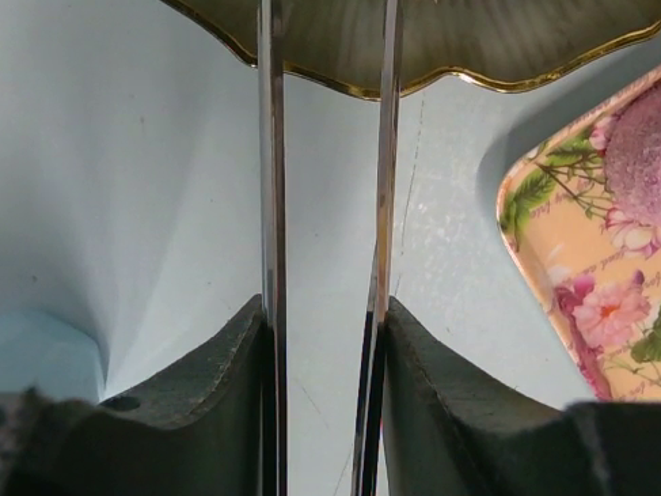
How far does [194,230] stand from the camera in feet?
0.727

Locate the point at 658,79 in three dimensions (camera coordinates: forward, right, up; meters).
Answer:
(0.193, 0.121, 0.062)

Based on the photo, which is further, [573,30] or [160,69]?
[160,69]

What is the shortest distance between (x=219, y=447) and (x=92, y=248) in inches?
6.89

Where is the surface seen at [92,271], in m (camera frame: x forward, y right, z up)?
(0.228, -0.102, -0.010)

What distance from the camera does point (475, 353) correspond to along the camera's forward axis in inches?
9.44

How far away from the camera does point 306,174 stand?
0.214 meters

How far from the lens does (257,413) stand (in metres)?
0.109

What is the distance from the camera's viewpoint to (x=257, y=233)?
0.727ft

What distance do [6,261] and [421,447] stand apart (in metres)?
0.215

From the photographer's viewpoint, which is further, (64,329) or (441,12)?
(64,329)

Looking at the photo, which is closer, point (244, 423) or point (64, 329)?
point (244, 423)

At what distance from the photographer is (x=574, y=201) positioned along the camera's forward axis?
0.214 m

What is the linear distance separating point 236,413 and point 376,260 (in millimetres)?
144

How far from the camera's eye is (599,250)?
22.0 centimetres

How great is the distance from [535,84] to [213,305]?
15.4cm

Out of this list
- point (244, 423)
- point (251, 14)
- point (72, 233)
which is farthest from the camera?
point (72, 233)

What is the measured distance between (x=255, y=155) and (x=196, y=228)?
0.040 m

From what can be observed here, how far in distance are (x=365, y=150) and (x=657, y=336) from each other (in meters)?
0.153

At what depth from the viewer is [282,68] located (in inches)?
6.53

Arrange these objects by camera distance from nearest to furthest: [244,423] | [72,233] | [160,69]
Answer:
[244,423] → [160,69] → [72,233]

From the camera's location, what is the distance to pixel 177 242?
223 millimetres

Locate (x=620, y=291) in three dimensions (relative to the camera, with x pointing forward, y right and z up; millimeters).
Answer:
(226, 124, -19)
